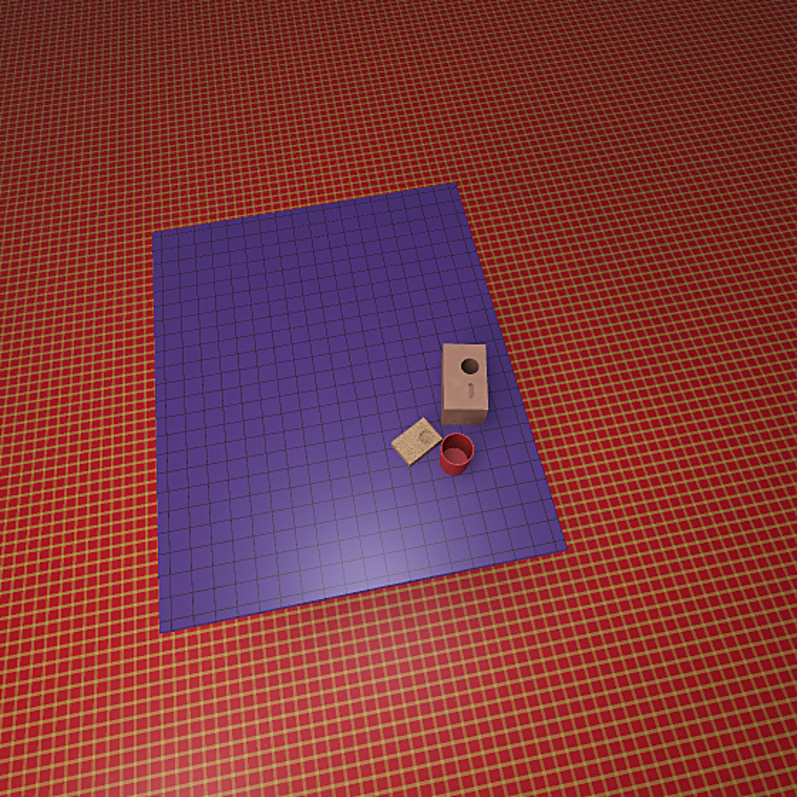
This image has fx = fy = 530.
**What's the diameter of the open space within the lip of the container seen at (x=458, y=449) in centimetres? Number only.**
5

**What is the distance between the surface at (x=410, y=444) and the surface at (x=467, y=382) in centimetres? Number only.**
14

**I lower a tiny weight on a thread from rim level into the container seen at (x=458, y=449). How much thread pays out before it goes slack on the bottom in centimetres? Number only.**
7

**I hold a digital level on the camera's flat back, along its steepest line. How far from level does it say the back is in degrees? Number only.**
22

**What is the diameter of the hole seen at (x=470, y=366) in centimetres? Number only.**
3

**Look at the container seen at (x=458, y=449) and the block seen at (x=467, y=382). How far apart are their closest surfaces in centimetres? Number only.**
4

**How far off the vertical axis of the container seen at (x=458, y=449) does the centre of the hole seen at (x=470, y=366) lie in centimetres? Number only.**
14

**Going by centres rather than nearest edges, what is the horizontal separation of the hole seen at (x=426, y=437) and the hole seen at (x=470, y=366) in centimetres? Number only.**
12

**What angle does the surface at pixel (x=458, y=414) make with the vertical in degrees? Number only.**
2

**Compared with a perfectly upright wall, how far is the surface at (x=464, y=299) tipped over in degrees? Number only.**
90

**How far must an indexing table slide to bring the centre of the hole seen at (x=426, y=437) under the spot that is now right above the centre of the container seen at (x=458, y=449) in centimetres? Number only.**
6

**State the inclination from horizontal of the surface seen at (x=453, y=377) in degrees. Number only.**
0

